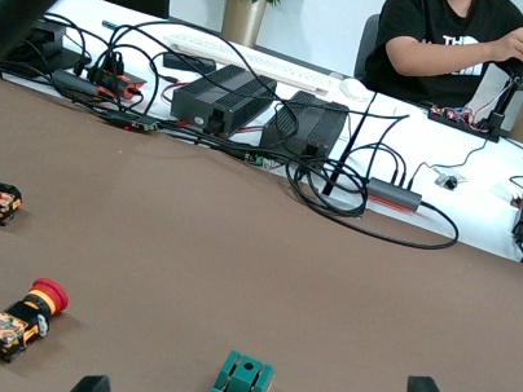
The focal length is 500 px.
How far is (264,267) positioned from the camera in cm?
63.8

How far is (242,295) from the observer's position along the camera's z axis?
584 mm

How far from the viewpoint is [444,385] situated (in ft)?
1.723

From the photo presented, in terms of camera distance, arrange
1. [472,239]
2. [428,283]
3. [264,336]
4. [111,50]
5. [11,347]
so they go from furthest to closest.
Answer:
[111,50]
[472,239]
[428,283]
[264,336]
[11,347]

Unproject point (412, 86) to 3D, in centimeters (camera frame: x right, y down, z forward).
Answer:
(45.3, -32.9, 149.0)

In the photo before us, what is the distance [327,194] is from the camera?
32.74 inches

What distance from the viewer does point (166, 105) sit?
3.316 ft

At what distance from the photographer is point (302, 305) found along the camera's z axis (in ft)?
1.934

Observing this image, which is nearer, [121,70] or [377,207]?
[377,207]

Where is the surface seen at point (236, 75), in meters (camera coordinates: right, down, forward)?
(-0.051, -0.252, 1.079)

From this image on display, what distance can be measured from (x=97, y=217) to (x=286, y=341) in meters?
0.290

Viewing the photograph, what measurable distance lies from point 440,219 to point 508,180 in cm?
35.5

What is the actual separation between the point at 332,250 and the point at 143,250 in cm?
25.7

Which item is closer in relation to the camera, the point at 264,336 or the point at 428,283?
the point at 264,336

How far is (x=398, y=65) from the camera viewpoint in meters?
1.377

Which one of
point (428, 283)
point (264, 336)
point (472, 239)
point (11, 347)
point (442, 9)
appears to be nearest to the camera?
point (11, 347)

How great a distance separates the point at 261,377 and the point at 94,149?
1.634 feet

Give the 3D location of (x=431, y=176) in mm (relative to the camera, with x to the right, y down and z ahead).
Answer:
(352, -40, 1015)

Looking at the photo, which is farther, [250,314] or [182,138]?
[182,138]

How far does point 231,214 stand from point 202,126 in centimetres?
27.4

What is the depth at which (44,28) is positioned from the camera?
3.434 ft

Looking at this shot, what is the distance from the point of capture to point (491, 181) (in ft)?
3.501

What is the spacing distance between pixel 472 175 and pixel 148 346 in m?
0.842
